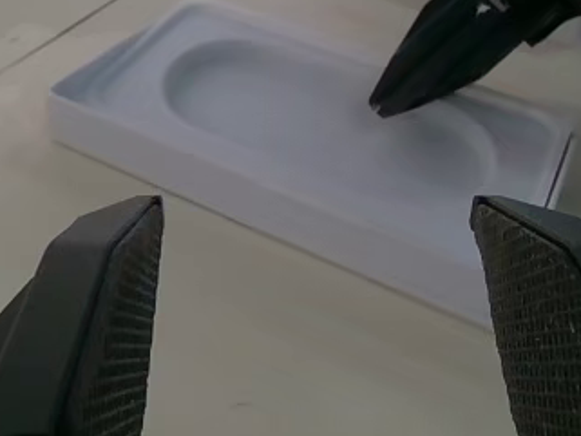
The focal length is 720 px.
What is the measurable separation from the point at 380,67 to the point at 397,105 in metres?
0.03

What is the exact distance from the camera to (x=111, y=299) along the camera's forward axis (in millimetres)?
73

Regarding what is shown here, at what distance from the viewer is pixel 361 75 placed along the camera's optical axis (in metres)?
0.30

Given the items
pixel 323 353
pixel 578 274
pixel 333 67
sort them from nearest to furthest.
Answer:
pixel 578 274, pixel 323 353, pixel 333 67

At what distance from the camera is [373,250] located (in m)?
0.23

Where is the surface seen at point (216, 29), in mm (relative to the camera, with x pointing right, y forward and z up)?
(-33, 314, 85)

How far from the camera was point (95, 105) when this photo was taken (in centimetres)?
27.4

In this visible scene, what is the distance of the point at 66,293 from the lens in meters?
0.07

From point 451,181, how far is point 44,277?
0.662 ft

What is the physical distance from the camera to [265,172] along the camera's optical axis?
24.1 cm

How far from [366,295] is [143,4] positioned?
0.21 meters

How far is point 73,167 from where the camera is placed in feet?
0.84

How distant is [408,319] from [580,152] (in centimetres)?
12.1

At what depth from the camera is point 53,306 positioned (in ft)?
0.23

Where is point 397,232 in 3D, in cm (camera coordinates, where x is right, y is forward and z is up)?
(3.3, 22.7, -0.4)

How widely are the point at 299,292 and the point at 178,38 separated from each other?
0.14 meters

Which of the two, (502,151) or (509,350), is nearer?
(509,350)

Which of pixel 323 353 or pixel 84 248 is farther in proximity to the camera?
pixel 323 353

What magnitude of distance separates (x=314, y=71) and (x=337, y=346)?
0.13m

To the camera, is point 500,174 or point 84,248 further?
point 500,174

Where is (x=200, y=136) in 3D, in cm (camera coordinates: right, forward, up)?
(-3.3, 25.4, 2.9)

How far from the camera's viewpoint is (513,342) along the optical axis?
0.305 feet

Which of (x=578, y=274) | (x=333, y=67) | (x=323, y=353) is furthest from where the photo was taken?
(x=333, y=67)
